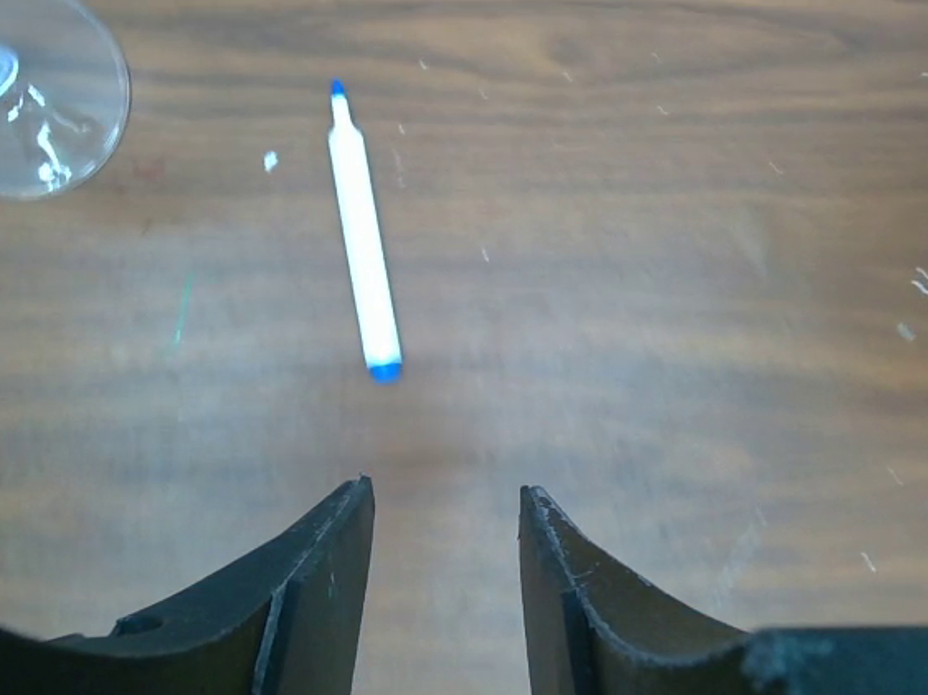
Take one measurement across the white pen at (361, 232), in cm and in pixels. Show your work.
True span: about 11.6 cm
Edges: (336, 81), (387, 382)
Apparent span = sqrt((387 - 336)^2 + (382 - 81)^2) = 305 px
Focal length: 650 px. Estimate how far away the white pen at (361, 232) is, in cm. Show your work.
Depth = focal length * true span / apparent span = 650 * 11.6 / 305 = 24.7 cm
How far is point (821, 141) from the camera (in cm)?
26.2
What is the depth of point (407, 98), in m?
0.245
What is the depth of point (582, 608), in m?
0.080
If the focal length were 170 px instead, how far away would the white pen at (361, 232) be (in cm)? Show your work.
Depth = focal length * true span / apparent span = 170 * 11.6 / 305 = 6.5 cm
